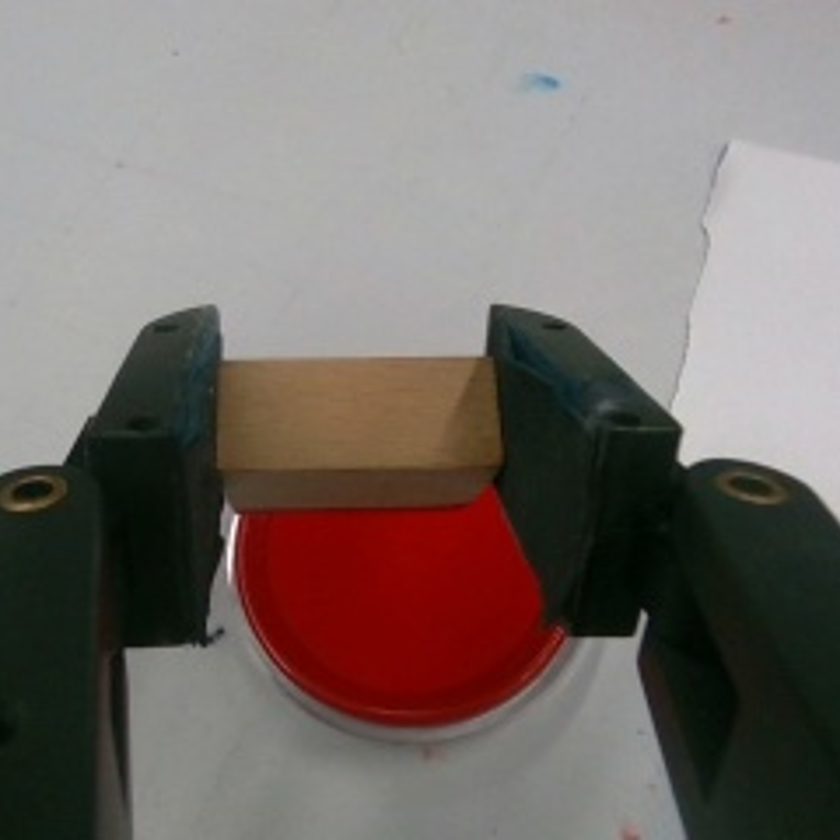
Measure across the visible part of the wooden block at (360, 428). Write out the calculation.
True span ≈ 1.8 cm
Edges: (360, 358), (360, 505)
Span in pixels = 505 - 358 = 147 px
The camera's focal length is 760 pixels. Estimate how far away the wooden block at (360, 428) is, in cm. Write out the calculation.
Distance = focal length · true span / span in pixels = 760 · 1.8 / 147 = 9.3 cm
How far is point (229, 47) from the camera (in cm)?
26.9
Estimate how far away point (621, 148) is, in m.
0.220
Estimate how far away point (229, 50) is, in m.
0.268
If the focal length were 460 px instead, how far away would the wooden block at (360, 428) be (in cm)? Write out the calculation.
Distance = focal length · true span / span in pixels = 460 · 1.8 / 147 = 5.6 cm
